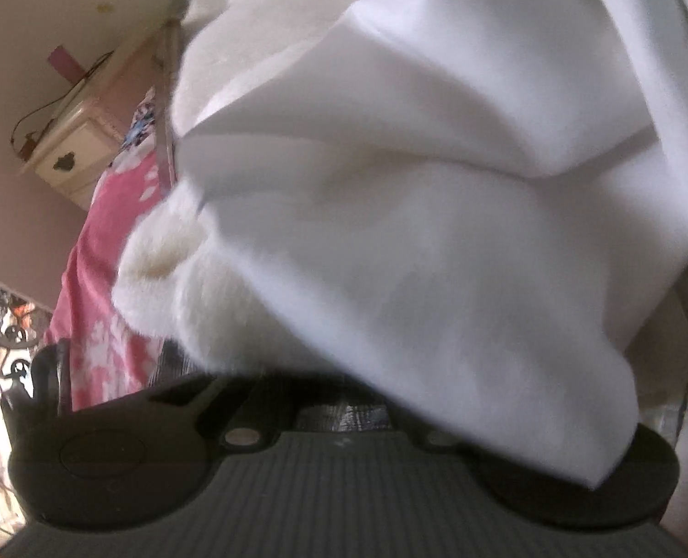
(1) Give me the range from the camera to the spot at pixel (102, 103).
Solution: 51.8 centimetres
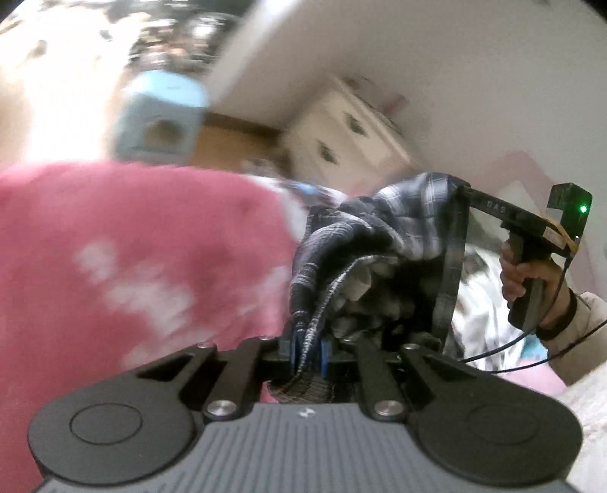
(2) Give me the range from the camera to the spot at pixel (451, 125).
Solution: 133.2 centimetres
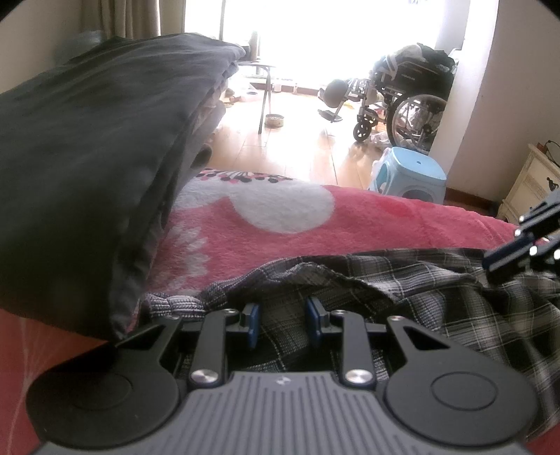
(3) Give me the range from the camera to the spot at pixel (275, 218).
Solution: 22.9 centimetres
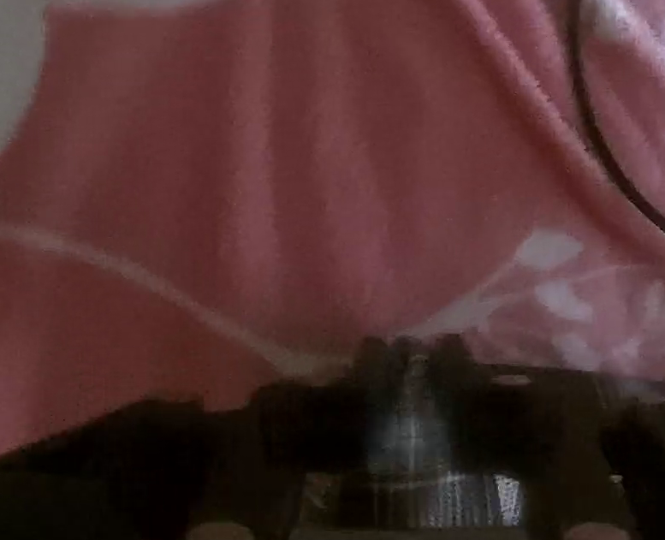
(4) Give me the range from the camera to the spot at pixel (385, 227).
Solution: 17.0 centimetres
